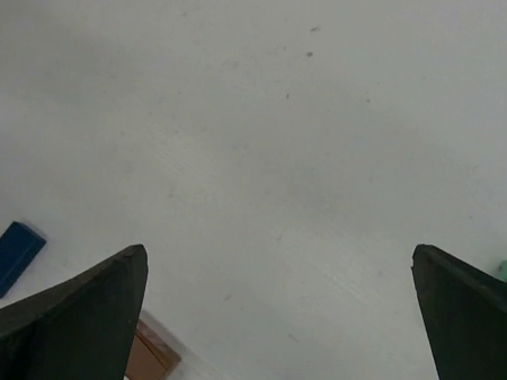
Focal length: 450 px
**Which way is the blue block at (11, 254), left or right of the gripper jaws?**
Hmm, left.

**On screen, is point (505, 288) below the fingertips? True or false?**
True.

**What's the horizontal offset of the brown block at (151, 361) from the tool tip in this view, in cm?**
9.9 centimeters to the left, roughly.

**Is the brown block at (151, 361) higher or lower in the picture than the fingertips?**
The brown block at (151, 361) is lower in the picture.

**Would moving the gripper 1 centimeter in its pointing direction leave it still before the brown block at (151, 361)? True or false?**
True

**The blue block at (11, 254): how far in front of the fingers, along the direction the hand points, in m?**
Around 0.109 meters forward.

